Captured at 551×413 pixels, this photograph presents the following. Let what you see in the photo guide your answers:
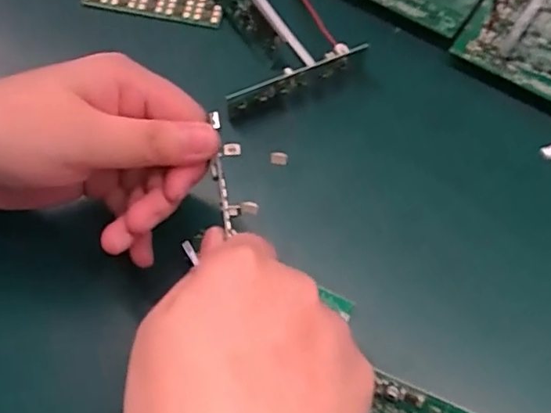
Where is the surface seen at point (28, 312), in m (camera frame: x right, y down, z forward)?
(-0.131, 0.056, 0.312)

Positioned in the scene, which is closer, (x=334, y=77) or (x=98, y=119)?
(x=98, y=119)

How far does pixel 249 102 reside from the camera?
1.062 feet

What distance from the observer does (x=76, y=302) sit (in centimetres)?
31.3

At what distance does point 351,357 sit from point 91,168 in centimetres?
12.3

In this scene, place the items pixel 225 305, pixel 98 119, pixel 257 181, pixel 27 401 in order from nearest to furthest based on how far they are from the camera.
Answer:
pixel 225 305 < pixel 98 119 < pixel 27 401 < pixel 257 181

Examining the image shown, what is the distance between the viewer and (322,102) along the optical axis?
0.341 metres

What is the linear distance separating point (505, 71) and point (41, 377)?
305 mm

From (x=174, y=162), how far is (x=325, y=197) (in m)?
0.156

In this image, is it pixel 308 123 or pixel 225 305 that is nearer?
pixel 225 305

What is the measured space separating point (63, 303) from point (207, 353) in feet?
0.496

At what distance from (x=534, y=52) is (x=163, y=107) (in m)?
0.225

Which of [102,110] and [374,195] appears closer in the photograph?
[102,110]

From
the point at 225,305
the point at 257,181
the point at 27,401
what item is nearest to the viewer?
the point at 225,305

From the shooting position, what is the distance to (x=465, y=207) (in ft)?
1.302

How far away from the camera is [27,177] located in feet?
0.757

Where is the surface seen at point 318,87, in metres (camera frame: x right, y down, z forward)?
(0.024, -0.067, 0.335)

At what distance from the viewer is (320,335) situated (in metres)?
0.197

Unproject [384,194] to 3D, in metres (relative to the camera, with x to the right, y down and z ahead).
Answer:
(0.070, -0.008, 0.386)

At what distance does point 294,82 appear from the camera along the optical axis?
0.327m

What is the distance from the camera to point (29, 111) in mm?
232

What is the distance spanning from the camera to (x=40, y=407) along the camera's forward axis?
315 mm

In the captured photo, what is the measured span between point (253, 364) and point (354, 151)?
7.94 inches
